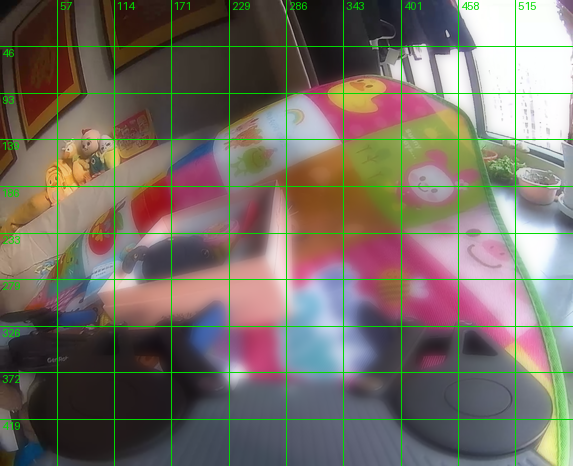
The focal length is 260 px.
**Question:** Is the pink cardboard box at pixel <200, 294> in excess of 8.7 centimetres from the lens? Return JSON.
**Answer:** {"estimate": true}

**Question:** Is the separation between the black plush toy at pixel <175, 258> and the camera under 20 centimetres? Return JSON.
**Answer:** {"estimate": false}

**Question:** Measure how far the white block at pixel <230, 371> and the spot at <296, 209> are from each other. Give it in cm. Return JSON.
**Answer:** {"estimate_cm": 27.3}

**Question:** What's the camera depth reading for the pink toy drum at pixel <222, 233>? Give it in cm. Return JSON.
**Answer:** {"estimate_cm": 32.3}

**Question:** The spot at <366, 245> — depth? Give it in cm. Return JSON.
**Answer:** {"estimate_cm": 30.0}

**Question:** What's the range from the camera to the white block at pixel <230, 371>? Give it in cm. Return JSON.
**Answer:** {"estimate_cm": 17.5}

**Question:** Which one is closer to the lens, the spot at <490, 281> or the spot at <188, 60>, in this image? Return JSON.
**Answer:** {"estimate": "spot at <490, 281>"}

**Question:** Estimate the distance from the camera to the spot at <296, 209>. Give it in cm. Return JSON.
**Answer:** {"estimate_cm": 40.2}

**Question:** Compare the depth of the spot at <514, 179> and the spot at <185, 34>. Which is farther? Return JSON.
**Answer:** {"estimate": "spot at <514, 179>"}

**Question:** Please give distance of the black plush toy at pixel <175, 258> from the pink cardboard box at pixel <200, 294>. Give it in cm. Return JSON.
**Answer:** {"estimate_cm": 8.0}

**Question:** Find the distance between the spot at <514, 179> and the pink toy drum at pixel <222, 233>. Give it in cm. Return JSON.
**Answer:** {"estimate_cm": 205.5}

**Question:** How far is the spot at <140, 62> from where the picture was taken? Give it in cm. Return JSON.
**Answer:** {"estimate_cm": 98.2}

